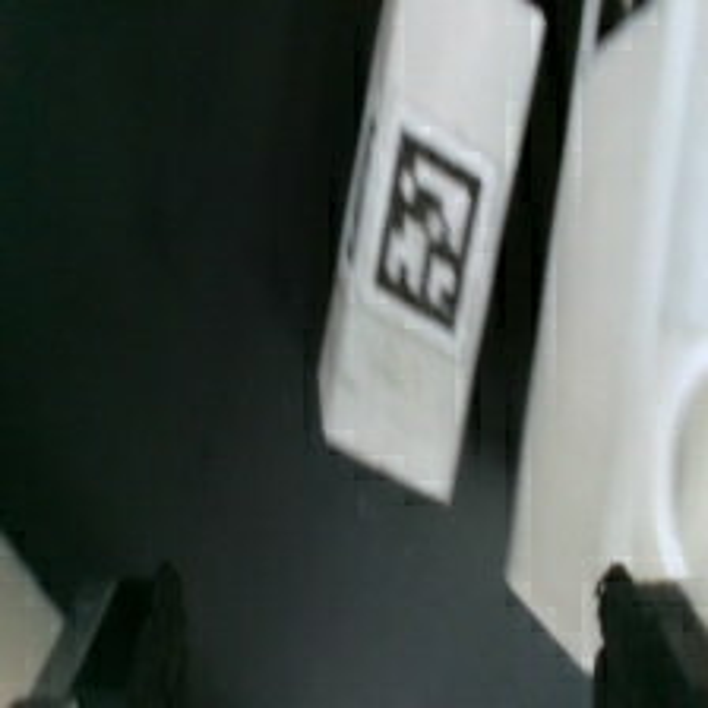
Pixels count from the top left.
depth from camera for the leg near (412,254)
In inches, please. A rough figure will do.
approximately 4 inches
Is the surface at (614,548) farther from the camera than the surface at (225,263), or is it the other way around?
the surface at (225,263)
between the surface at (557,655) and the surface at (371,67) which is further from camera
the surface at (557,655)
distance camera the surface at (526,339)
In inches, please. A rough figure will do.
approximately 6 inches
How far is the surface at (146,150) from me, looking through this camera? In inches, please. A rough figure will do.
approximately 5 inches
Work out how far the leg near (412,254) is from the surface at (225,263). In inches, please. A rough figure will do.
approximately 2 inches
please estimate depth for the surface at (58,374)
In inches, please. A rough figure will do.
approximately 5 inches
